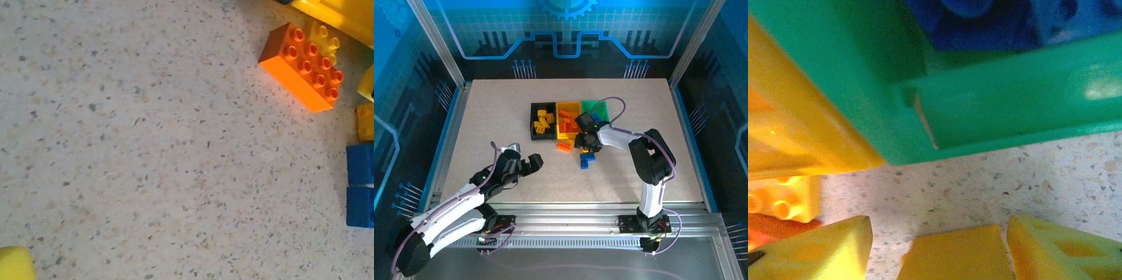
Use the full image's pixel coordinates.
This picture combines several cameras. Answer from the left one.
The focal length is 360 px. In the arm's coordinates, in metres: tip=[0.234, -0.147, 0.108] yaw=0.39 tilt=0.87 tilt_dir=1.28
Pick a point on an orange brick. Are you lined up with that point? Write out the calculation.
Orange brick: pixel (304, 65)
Where the gripper would land if lowered vertically: (89, 233)
Error right in the picture ≈ 0.132 m
Error up in the picture ≈ 0.107 m
Picture right, in the arm's axes = (cos(yaw), sin(yaw)) = (cos(0.39), sin(0.39)) = (0.925, 0.380)
Picture up, in the arm's axes = (-sin(yaw), cos(yaw)) = (-0.380, 0.925)
Move = error right × picture right + error up × picture up = 0.132 × (0.925, 0.380) + 0.107 × (-0.380, 0.925) = (0.081, 0.149) m
Goal = tip + move = (0.234, -0.147) + (0.081, 0.149) = (0.315, 0.002) m
Distance to move = √(0.081² + 0.149²) = 0.170 m
Lined up (within 0.02 m)? 0.170 ≥ 0.02, so no
